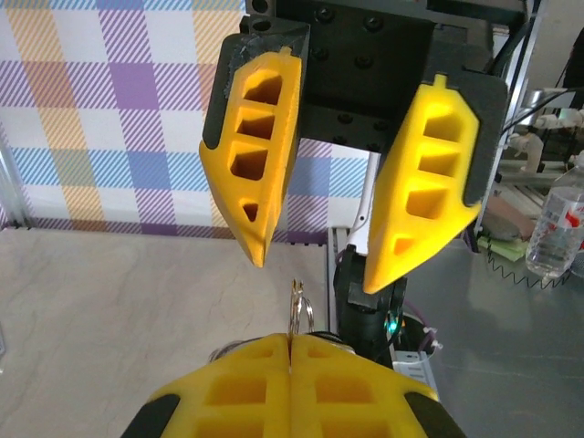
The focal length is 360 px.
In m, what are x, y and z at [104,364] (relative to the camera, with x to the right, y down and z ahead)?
(-0.245, 0.194, 0.477)

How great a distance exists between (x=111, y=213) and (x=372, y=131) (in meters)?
0.832

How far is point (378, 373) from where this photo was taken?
7.0 centimetres

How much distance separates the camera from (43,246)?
0.728 meters

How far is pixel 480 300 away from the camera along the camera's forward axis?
1.959ft

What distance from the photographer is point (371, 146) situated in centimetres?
16.3

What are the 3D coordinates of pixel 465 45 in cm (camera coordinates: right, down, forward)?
(5.6, -5.5, 11.1)

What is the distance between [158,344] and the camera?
20.03 inches

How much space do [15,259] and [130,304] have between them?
0.975 ft

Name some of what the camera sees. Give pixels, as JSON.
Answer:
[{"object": "keyring", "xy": [302, 310]}]

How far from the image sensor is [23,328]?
0.532 meters

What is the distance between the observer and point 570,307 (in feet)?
1.911

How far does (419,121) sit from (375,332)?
42.0cm

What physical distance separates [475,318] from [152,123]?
0.701 metres

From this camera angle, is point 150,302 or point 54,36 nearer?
point 150,302

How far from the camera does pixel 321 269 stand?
0.674 m

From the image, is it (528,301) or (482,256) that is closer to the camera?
(528,301)
